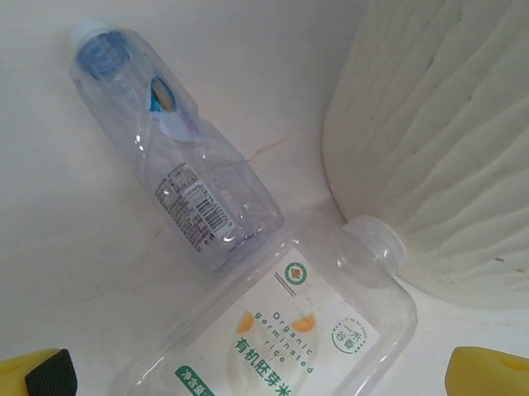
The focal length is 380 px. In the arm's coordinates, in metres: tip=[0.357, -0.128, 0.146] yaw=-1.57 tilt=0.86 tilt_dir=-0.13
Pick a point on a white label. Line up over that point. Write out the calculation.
White label: pixel (272, 352)
Where the gripper would land: (233, 375)
Error right in the picture ≈ 0.017 m
Error up in the picture ≈ 0.009 m
Picture right, in the arm's axes = (cos(yaw), sin(yaw)) = (cos(-1.57), sin(-1.57)) = (0.001, -1.000)
Picture up, in the arm's axes = (-sin(yaw), cos(yaw)) = (1.000, 0.001)
Move = error right × picture right + error up × picture up = 0.017 × (0.001, -1.000) + 0.009 × (1.000, 0.001) = (0.009, -0.017) m
Goal = tip + move = (0.357, -0.128) + (0.009, -0.017) = (0.366, -0.145) m
Length of the move = √(0.009² + (-0.017)²) = 0.019 m
Already lined up (within 0.02 m)? 0.019 < 0.02, so yes
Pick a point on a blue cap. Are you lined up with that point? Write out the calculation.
Blue cap: pixel (103, 55)
Where the gripper would land: (233, 375)
Error right in the picture ≈ -0.084 m
Error up in the picture ≈ 0.187 m
Picture right, in the arm's axes = (cos(yaw), sin(yaw)) = (cos(-1.57), sin(-1.57)) = (0.001, -1.000)
Picture up, in the arm's axes = (-sin(yaw), cos(yaw)) = (1.000, 0.001)
Move = error right × picture right + error up × picture up = -0.084 × (0.001, -1.000) + 0.187 × (1.000, 0.001) = (0.187, 0.084) m
Goal = tip + move = (0.357, -0.128) + (0.187, 0.084) = (0.544, -0.044) m
Length of the move = √(0.187² + 0.084²) = 0.205 m
Lined up (within 0.02 m)? 0.205 ≥ 0.02, so no
